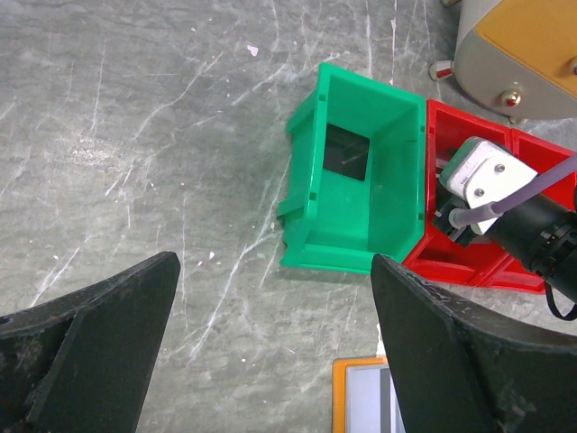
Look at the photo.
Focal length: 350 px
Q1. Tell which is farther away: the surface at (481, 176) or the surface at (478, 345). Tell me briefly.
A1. The surface at (481, 176) is the more distant one.

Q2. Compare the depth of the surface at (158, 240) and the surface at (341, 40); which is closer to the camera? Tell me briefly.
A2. The surface at (158, 240) is the nearer one.

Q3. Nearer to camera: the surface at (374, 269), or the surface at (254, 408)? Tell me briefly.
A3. The surface at (374, 269), I think.

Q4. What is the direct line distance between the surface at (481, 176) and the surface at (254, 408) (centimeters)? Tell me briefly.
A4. That's roughly 27.6 cm.

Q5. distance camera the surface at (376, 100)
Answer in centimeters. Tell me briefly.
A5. About 34.5 cm.

